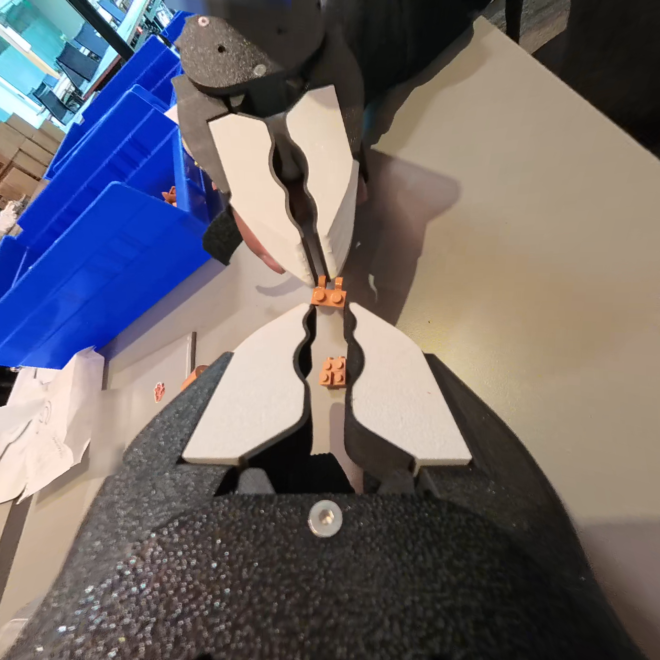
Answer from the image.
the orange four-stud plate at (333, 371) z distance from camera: 16.9 centimetres
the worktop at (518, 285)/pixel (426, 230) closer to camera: The worktop at (518, 285)
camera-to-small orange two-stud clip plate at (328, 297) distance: 12.9 centimetres
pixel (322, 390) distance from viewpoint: 17.6 centimetres
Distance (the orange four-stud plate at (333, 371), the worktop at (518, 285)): 10.9 centimetres
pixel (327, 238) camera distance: 12.3 centimetres
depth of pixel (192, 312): 27.7 centimetres
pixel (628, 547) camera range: 9.5 centimetres
